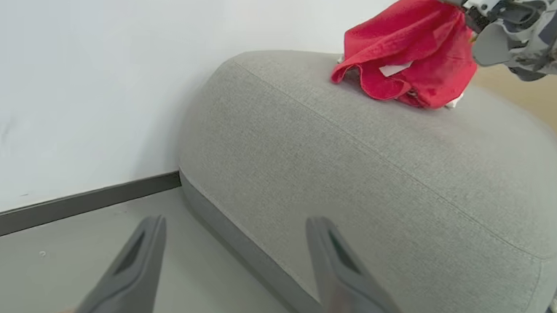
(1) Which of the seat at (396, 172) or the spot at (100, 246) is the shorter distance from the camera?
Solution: the seat at (396, 172)
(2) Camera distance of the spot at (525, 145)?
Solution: 23 inches
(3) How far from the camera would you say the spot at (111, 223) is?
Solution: 24 inches
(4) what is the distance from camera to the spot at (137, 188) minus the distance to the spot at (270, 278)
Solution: 4 inches
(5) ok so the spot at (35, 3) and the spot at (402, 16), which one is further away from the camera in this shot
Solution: the spot at (402, 16)
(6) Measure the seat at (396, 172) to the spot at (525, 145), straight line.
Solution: 12 inches
